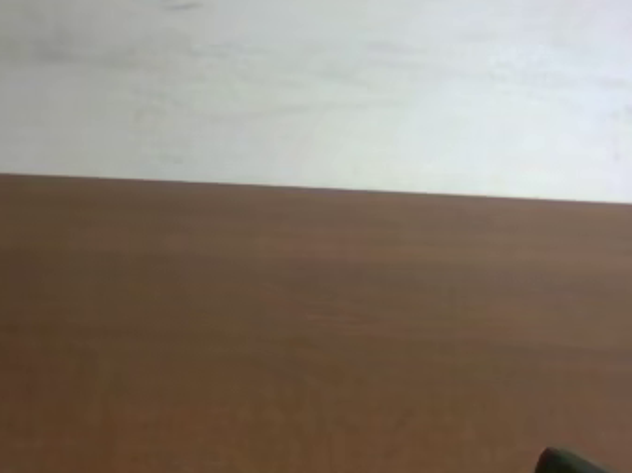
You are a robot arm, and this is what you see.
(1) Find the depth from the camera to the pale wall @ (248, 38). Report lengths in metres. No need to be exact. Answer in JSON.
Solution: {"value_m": 0.56}
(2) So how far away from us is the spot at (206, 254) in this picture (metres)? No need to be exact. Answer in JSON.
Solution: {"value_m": 0.50}
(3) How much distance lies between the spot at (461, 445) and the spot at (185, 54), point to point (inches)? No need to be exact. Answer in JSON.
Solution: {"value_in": 16}
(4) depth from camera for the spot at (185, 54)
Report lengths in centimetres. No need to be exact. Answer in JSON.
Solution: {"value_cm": 56}
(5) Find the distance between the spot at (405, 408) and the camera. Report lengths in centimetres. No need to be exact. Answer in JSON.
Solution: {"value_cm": 36}
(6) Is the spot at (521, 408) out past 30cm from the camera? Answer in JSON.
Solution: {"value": true}
